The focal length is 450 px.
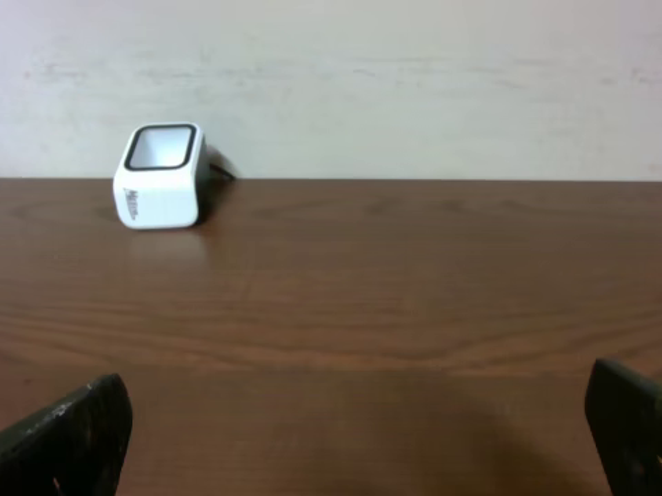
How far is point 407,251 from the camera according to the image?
44.4cm

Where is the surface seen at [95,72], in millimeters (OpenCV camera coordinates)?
(-291, -218, 561)

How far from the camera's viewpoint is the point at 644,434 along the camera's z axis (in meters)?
0.075

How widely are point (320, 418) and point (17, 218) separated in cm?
47.0

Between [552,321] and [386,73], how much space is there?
1.114 feet

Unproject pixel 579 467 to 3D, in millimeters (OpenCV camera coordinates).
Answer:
(140, 124, 245)

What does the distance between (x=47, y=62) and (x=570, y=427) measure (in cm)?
67.0

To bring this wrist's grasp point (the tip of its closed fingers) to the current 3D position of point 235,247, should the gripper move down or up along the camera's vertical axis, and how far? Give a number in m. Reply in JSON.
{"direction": "up", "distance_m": 0.035}

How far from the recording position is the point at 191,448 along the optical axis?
271 millimetres

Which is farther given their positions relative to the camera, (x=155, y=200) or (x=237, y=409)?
(x=155, y=200)

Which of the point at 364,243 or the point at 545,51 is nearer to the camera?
the point at 364,243

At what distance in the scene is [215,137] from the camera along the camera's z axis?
59.1 centimetres

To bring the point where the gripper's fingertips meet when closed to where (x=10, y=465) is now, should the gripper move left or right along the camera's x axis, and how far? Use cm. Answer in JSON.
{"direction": "left", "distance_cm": 5.0}

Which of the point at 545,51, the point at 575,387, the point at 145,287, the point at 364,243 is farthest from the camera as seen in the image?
the point at 545,51

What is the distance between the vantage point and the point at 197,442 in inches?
10.81

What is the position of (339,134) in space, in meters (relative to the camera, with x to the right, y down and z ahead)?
(0.012, -0.146, 0.574)

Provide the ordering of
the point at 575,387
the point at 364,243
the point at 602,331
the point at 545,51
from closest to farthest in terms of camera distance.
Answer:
the point at 575,387
the point at 602,331
the point at 364,243
the point at 545,51

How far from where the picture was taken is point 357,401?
29.3 cm

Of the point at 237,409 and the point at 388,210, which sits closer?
the point at 237,409

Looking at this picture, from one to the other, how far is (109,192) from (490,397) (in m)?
0.528

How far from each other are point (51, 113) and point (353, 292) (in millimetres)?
488

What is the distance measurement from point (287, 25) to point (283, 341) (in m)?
0.366

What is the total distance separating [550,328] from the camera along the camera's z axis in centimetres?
34.1

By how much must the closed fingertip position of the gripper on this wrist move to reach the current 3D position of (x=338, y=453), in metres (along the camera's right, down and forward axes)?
(0.001, 0.086, 0.167)

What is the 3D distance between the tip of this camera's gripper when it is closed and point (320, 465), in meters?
0.186

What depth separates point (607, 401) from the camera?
0.085 m

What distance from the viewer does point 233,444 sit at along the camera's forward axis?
0.893 ft
